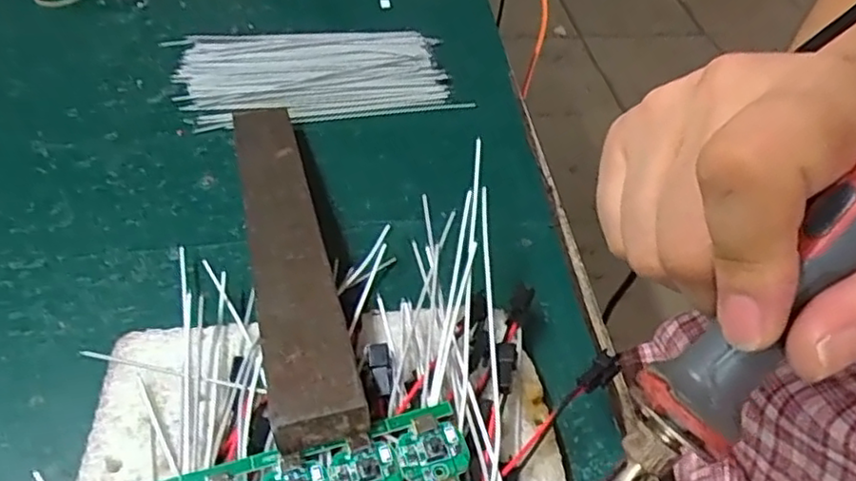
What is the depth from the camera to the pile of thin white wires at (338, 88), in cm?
40.4
